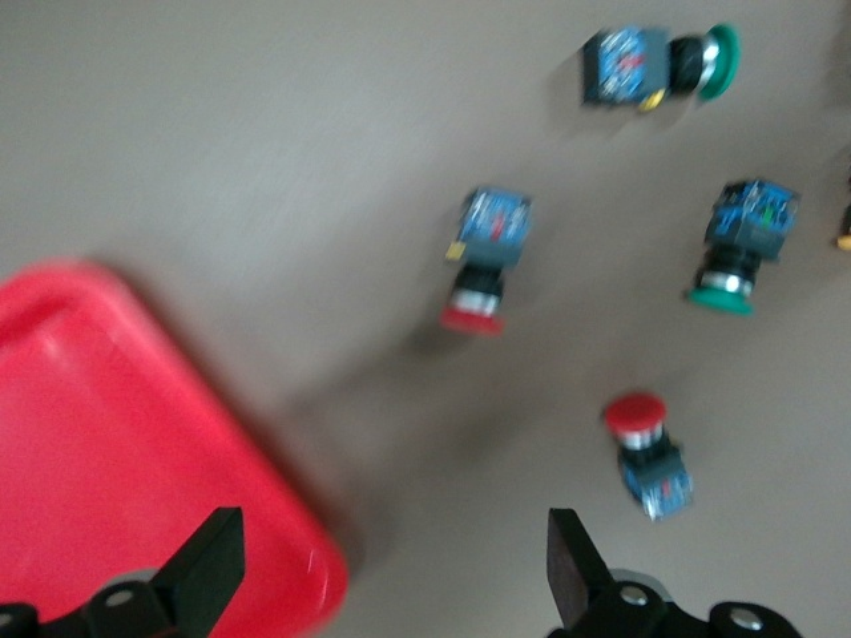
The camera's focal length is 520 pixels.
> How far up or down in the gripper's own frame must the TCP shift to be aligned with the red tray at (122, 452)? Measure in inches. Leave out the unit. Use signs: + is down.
1.1
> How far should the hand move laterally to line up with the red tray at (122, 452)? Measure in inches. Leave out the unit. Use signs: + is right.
-6.9
